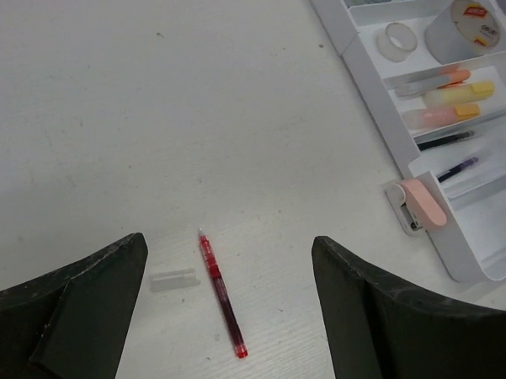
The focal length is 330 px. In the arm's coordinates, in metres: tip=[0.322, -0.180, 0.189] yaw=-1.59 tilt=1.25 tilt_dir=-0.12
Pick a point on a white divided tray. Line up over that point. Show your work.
White divided tray: pixel (492, 193)
Spot straight below the gripper: (184, 284)
Error right in the picture: about 0.393 m
Error up in the picture: about 0.127 m
Picture right, in the arm's axes = (cos(yaw), sin(yaw)) = (cos(-1.59), sin(-1.59)) = (-0.019, -1.000)
Picture up, in the arm's axes = (-sin(yaw), cos(yaw)) = (1.000, -0.019)
Move = error right * picture right + error up * picture up = 0.393 * (-0.019, -1.000) + 0.127 * (1.000, -0.019) = (0.120, -0.395) m
New position = tip + move = (0.322, -0.180) + (0.120, -0.395) = (0.442, -0.575) m
Distance to move = sqrt(0.120^2 + (-0.395)^2) = 0.413 m
Lined up before the move (within 0.02 m)? 0.413 >= 0.02, so no
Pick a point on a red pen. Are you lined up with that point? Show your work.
Red pen: pixel (207, 252)
Spot straight below the gripper: (184, 284)
Error right in the picture: about 0.019 m
Error up in the picture: about 0.029 m
Picture right, in the arm's axes = (cos(yaw), sin(yaw)) = (cos(-1.59), sin(-1.59)) = (-0.019, -1.000)
Picture up, in the arm's axes = (-sin(yaw), cos(yaw)) = (1.000, -0.019)
Move = error right * picture right + error up * picture up = 0.019 * (-0.019, -1.000) + 0.029 * (1.000, -0.019) = (0.029, -0.020) m
New position = tip + move = (0.322, -0.180) + (0.029, -0.020) = (0.351, -0.200) m
Distance to move = sqrt(0.029^2 + (-0.020)^2) = 0.035 m
Lined up (within 0.02 m)? 0.035 >= 0.02, so no
